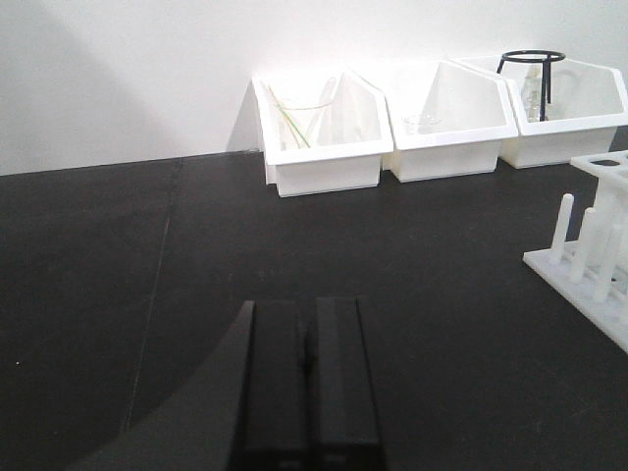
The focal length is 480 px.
estimated depth of the point at (424, 203) (millimeters): 567
the point at (88, 74) distance from lens (millimeters): 710
the point at (319, 315) z distance from camera (millimeters): 105
depth of the point at (227, 285) (millimeters): 445
the point at (55, 191) distance from the point at (88, 74) (millimeters): 181
viewer distance to the point at (55, 191) (millimeters): 676
the point at (129, 78) distance from viewpoint (millimeters): 721
